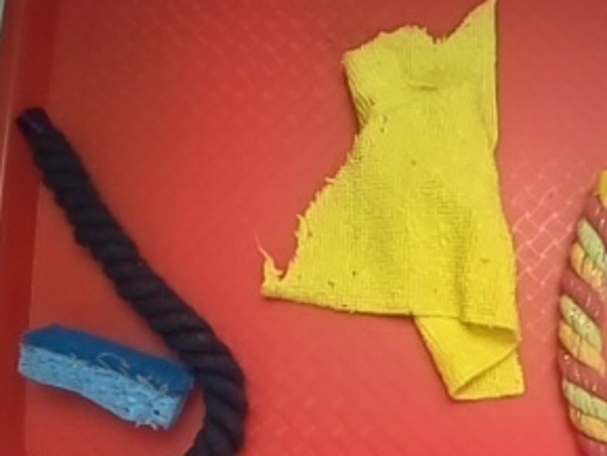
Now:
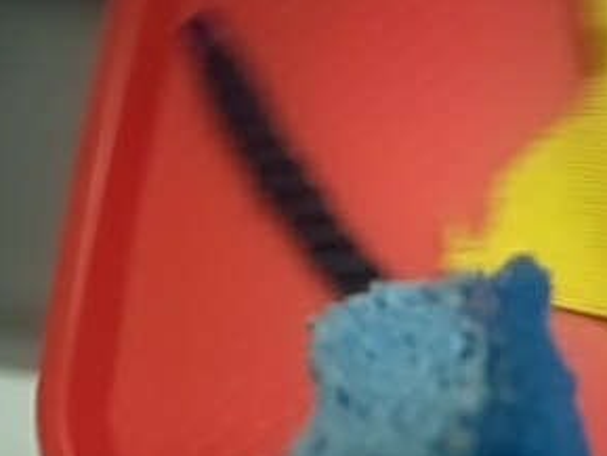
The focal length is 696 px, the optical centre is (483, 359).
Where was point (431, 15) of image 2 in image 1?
[235, 103]
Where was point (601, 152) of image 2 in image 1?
[371, 189]
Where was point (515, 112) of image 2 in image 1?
[306, 167]
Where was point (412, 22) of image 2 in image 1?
[221, 109]
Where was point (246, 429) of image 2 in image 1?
[130, 438]
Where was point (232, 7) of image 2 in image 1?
[84, 117]
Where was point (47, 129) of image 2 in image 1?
out of view
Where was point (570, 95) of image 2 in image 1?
[346, 149]
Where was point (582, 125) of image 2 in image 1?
[356, 170]
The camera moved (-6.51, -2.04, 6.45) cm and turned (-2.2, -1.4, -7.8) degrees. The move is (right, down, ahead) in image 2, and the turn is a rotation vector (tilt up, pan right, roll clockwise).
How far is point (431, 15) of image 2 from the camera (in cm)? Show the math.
Same point in image 1: (235, 103)
Lens distortion: small
With the camera's turn undone = (235, 103) rotated by (2.2, 1.4, 7.8) degrees = (289, 44)
Disparity in x = 289 - 431 = -142 px
Pixels from centre = 289 - 483 = -194 px
Depth = (focal length · move right - pixels from centre · move ahead) / disparity = (696 · (-6.51) - (-194) · 6.45) / (-142) = (-4530.96 - (-1251.3)) / (-142) = -3279.66 / (-142) = 23.1 cm
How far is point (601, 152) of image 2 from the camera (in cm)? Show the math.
Same point in image 1: (371, 189)
Lens distortion: small
With the camera's turn undone = (371, 189) rotated by (2.2, 1.4, 7.8) degrees = (413, 148)
Disparity in x = 413 - 601 = -188 px
Pixels from centre = 413 - 483 = -70 px
Depth = (focal length · move right - pixels from centre · move ahead) / disparity = (696 · (-6.51) - (-70) · 6.45) / (-188) = (-4530.96 - (-451.5)) / (-188) = -4079.46 / (-188) = 21.7 cm
